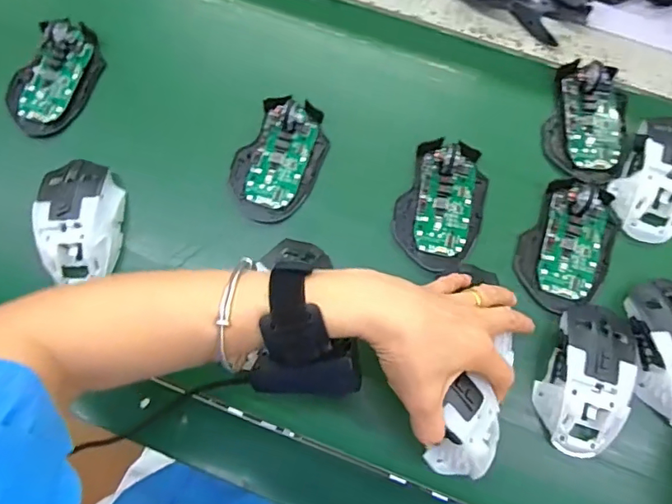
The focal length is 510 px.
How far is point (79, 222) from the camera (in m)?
0.423
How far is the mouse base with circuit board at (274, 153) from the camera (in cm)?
45.5
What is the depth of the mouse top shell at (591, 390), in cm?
39.8
